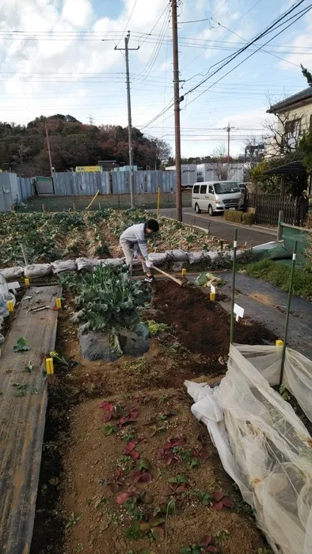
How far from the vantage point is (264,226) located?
1605 centimetres

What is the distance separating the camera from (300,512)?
6.50ft

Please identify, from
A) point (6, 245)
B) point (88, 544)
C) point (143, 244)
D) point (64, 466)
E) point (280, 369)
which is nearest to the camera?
point (88, 544)

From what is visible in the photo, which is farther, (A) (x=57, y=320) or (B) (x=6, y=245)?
(B) (x=6, y=245)

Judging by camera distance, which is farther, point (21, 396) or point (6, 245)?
point (6, 245)

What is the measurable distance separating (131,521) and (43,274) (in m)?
6.53

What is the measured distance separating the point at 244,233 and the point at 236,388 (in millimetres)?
12148

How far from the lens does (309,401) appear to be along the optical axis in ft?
10.3

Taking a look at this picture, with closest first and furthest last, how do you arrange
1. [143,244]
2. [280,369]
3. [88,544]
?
[88,544], [280,369], [143,244]

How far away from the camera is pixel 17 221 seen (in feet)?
55.1

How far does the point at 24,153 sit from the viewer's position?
165 ft

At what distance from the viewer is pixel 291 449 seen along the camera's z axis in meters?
2.37

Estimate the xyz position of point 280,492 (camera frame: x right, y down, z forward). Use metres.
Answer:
(0.73, 1.26, 2.17)

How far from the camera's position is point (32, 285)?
25.5 ft

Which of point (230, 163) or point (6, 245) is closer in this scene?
point (6, 245)

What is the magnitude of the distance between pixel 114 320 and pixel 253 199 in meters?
15.9

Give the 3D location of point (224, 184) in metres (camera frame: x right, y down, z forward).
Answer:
(3.83, -5.20, 20.69)

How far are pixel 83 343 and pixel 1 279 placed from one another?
294 cm

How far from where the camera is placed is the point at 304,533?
6.37ft

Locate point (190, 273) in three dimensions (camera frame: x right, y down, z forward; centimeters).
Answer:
(80, -8, 862)

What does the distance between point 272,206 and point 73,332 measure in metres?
12.8

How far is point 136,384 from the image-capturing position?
3.87m

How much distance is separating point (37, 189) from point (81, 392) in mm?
37023
